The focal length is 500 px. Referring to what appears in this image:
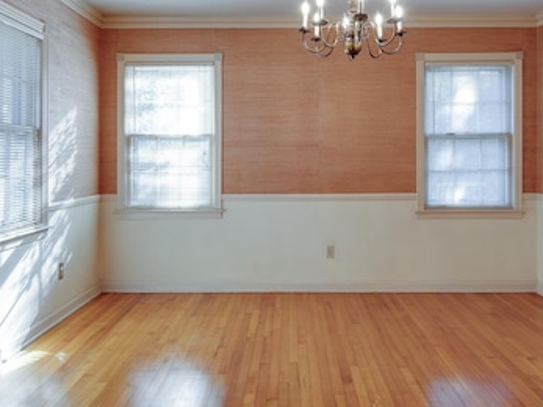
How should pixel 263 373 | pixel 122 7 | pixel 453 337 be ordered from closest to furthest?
pixel 263 373, pixel 453 337, pixel 122 7

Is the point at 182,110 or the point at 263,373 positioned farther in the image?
the point at 182,110

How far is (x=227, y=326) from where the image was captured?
4.12 m

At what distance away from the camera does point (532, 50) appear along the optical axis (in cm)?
482

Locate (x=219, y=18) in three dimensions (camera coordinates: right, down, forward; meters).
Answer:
(-0.51, -1.83, 4.82)

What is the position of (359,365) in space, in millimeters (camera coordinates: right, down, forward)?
(567, 1029, 3337)

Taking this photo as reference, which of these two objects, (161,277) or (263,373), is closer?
(263,373)

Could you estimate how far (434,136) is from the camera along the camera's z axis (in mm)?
4945

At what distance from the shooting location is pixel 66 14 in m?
4.22

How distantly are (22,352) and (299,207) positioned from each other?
2640 millimetres

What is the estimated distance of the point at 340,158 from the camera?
498 cm

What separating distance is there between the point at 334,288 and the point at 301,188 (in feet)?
3.43

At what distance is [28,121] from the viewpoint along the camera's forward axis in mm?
3739

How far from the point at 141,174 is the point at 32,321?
1.73 metres

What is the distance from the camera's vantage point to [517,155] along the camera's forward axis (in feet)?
16.1

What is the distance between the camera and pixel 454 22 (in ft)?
15.8

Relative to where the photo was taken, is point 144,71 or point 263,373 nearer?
point 263,373

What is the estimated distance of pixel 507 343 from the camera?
145 inches

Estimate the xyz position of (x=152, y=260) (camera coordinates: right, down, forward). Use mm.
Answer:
(-1181, 553, 5128)

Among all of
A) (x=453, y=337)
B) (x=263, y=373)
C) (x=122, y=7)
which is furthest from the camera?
(x=122, y=7)

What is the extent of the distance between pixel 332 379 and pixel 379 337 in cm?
83

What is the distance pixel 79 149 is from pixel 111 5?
4.46 ft

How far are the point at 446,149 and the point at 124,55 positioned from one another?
3341 mm
